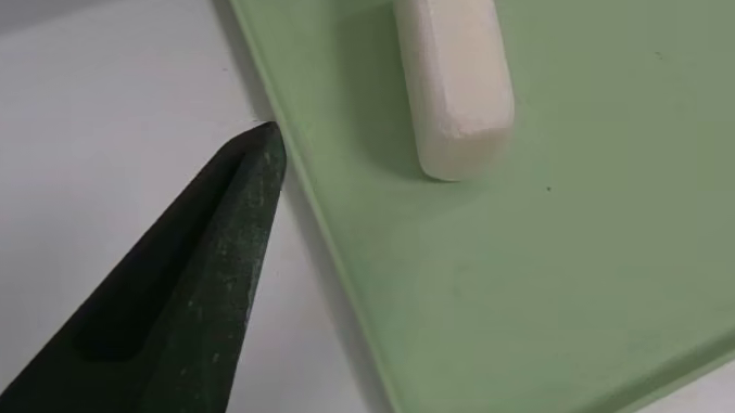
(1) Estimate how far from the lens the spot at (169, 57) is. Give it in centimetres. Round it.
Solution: around 29 centimetres
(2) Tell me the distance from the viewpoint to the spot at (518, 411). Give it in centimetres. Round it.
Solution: around 25 centimetres
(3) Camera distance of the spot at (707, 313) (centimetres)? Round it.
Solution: around 25 centimetres
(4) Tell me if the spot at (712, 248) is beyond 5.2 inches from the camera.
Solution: yep
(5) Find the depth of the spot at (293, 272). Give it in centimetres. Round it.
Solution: around 26 centimetres
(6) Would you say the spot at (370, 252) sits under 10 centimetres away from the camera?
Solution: nope
